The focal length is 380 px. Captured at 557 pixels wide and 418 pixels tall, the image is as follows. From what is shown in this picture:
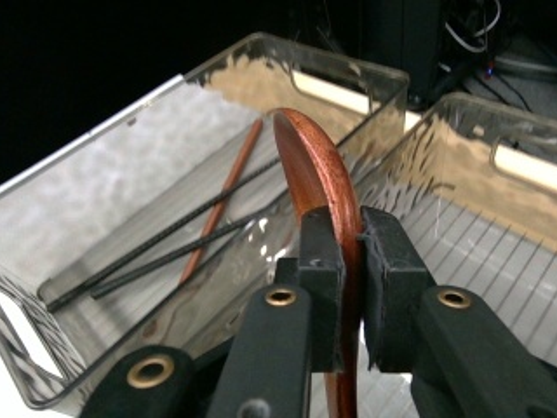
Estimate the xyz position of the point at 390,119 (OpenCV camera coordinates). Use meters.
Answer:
(0.072, -0.058, 0.238)

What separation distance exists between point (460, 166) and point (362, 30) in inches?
48.14

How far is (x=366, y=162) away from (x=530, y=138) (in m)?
0.09

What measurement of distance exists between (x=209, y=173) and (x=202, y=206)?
0.150ft

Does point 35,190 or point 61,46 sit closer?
point 35,190

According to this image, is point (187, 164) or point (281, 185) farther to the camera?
point (187, 164)

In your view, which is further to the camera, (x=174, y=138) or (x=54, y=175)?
(x=174, y=138)

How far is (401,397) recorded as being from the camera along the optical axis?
0.617ft

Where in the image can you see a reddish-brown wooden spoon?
(315, 175)

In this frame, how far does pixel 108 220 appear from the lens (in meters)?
0.31

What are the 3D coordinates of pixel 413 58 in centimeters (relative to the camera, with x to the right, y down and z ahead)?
(45.2, -50.5, 123.2)

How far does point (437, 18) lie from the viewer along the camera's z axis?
1097 millimetres

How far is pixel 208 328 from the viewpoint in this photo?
0.520 feet

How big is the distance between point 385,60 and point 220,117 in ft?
3.79

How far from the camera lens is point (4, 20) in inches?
18.15

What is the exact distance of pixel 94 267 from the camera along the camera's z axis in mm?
293

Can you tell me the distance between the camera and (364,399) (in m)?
0.19

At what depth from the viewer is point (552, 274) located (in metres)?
0.21
